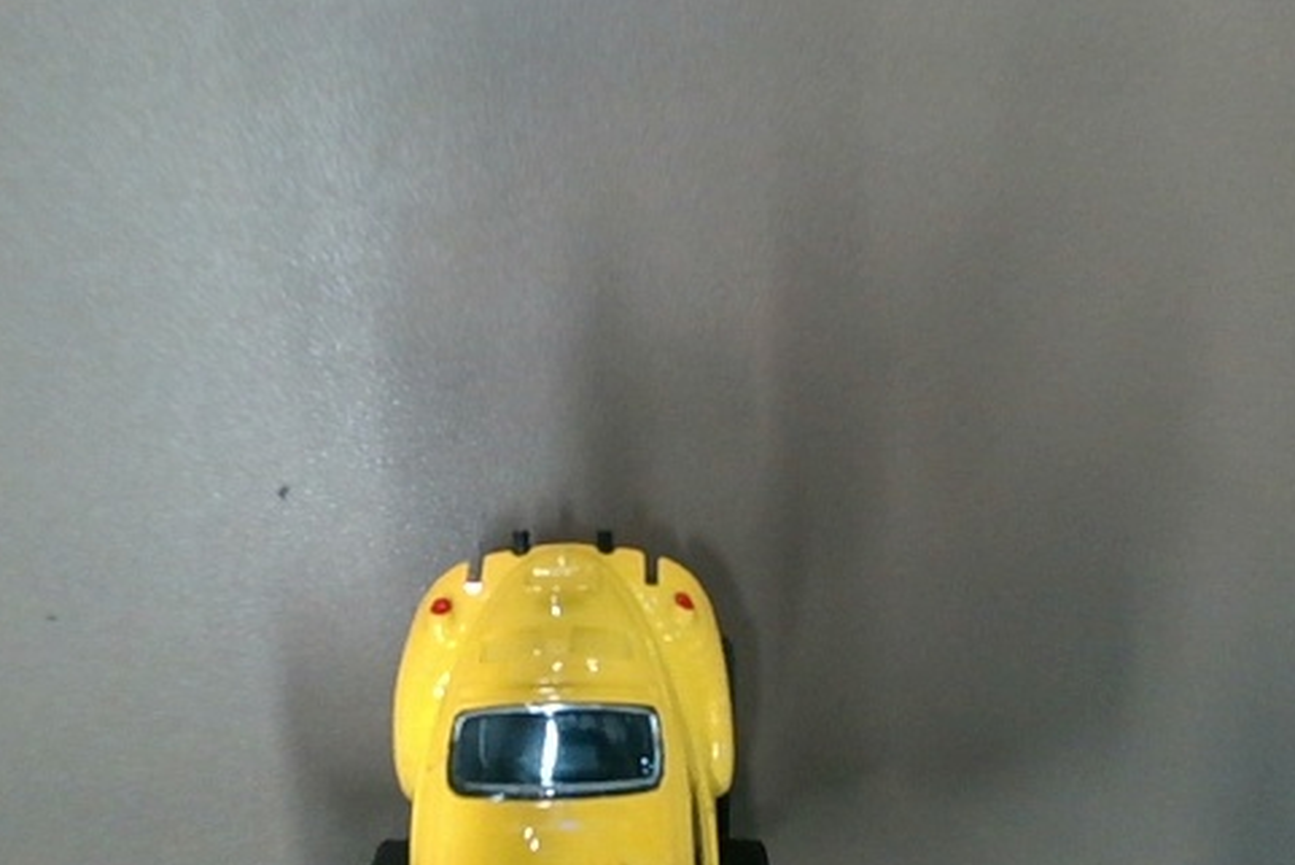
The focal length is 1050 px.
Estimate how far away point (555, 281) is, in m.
0.160
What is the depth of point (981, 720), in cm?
17.5
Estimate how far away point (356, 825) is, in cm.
17.2
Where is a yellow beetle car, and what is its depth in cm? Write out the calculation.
Location: (564, 726)
Opposite edges: (410, 836), (717, 836)
Size in the image = 717 - 410 = 307 px
Actual size: about 3.9 cm
Distance = focal length * actual size / size in the image = 1050 * 3.9 / 307 = 13.3 cm
